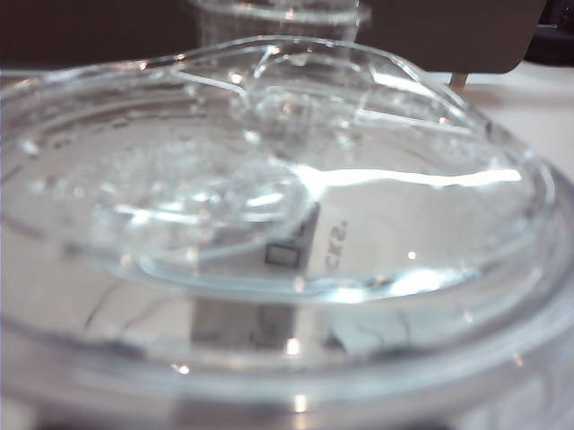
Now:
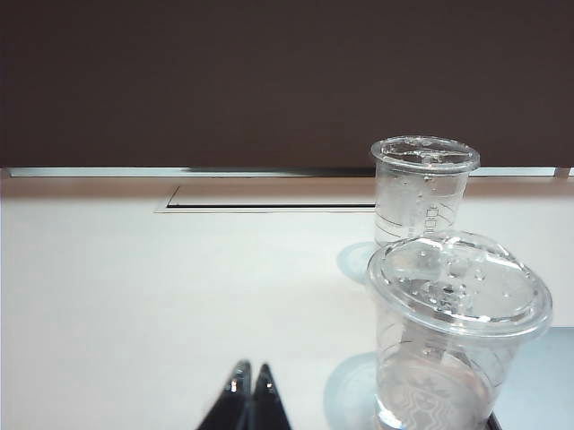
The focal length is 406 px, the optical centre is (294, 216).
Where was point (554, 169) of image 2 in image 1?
[450, 76]
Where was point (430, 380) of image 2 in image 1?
out of view
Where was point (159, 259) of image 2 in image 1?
out of view
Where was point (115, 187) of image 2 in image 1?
out of view
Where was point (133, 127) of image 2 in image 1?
out of view
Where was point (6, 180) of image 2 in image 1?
out of view
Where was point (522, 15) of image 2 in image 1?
out of view
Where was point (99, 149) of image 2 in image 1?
out of view
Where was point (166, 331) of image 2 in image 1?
out of view
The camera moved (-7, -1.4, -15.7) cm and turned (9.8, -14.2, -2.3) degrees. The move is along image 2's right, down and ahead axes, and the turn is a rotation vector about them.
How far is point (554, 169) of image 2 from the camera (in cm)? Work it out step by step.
In image 1: (450, 76)
Lens distortion: small
Without the rotation = (450, 76) rotated by (-9.8, 14.2, 2.3) degrees = (575, 146)
Shift in y = 146 − 169 = -23 px
Pixels from centre = 146 − 216 = -70 px
Depth = (focal length × move down − pixels from centre × move ahead) / shift = (406 × (-1.4) − (-70) × (-15.7)) / (-23) = (-568.4 − 1099) / (-23) = -1667.4 / (-23) = 72.5 cm
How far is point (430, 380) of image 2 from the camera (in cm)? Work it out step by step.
In image 1: out of view, so can't triangulate
Depth ≈ 21.4 cm
